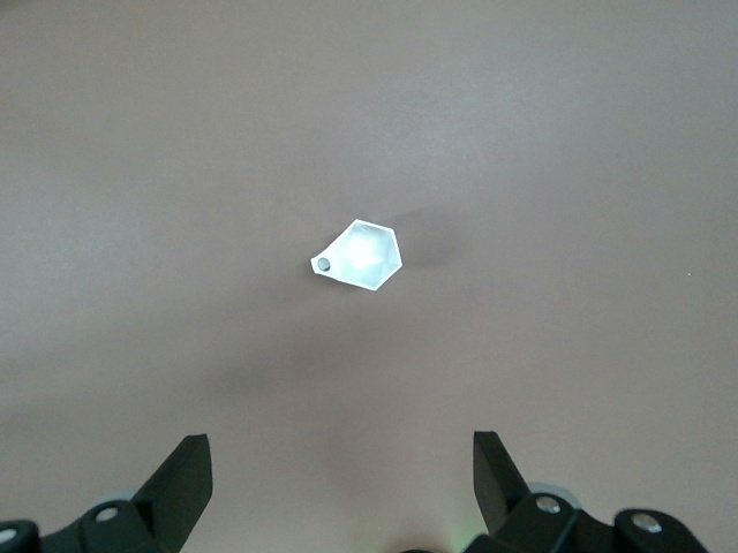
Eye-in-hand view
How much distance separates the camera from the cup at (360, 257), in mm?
615
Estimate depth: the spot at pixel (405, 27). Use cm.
56.9
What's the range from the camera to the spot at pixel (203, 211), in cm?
62.9
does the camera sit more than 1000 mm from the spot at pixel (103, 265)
No.
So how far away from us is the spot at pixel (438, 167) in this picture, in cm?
60.4
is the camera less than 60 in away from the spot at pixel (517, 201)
Yes.
